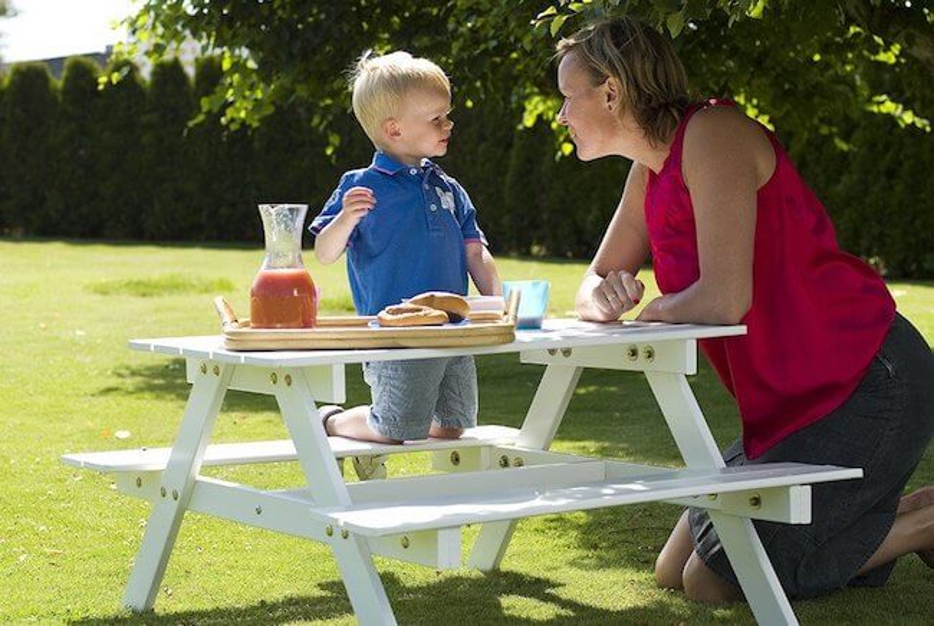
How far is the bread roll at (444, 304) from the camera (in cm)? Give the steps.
Endpoints: (416, 295), (466, 319)
Physical size ≈ 12.3 cm
Apparent size = √((466 - 416)² + (319 - 295)²) = 55 px
Focal length ≈ 2230 px
Depth = focal length · physical size / apparent size = 2230 · 12.3 / 55 = 498.7 cm
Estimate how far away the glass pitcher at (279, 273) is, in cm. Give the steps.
Endpoints: (284, 203), (283, 328)
Physical size ≈ 27.0 cm
Apparent size = √((284 - 283)² + (328 - 203)²) = 125 px
Depth = focal length · physical size / apparent size = 2230 · 27.0 / 125 = 481.7 cm
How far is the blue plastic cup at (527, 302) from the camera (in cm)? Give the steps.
Endpoints: (526, 280), (526, 330)
Physical size ≈ 11.9 cm
Apparent size = 330 - 280 = 50 px
Depth = focal length · physical size / apparent size = 2230 · 11.9 / 50 = 530.7 cm
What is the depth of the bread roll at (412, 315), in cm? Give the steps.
Endpoints: (376, 316), (447, 314)
Physical size ≈ 15.1 cm
Apparent size = √((447 - 376)² + (316 - 314)²) = 71 px
Depth = focal length · physical size / apparent size = 2230 · 15.1 / 71 = 474.3 cm
